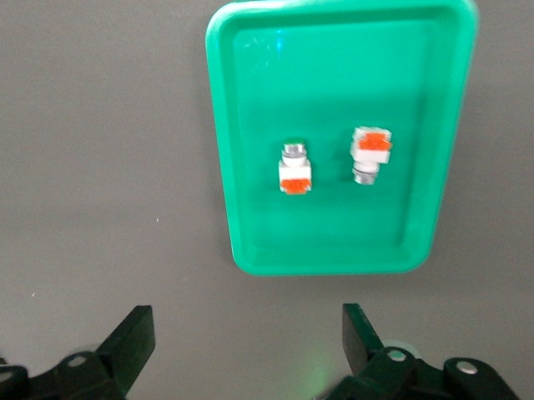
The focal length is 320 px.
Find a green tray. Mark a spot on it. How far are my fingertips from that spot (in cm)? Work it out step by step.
Where the fingertips would meet: at (249, 325), depth: about 16.4 cm
Green tray: at (312, 70), depth: about 35.6 cm
Forward = object depth - fingertip depth = 35.6 - 16.4 = 19.2 cm
Right of the fingertips: about 5.8 cm
Down from the fingertips: about -21.0 cm
Straight-line distance = sqrt(forward^2 + right^2 + down^2) = sqrt(19.2^2 + 5.8^2 + (-21.0)^2) = 29.0 cm
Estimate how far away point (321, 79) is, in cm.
36.0
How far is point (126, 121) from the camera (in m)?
0.390
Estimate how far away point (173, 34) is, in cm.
34.4
